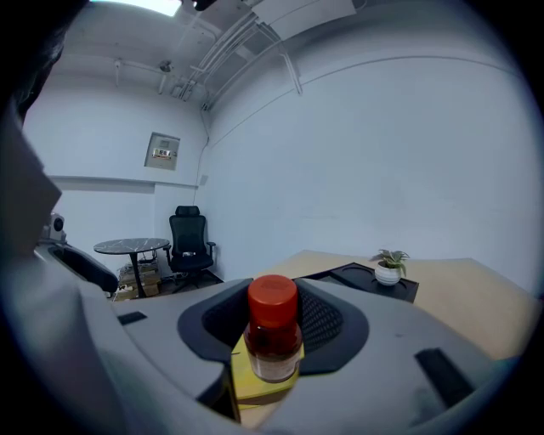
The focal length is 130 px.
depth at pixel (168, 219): 1.63 metres
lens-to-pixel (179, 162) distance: 1.72 metres
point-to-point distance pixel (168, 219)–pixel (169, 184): 0.54 metres
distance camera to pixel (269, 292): 0.08 metres
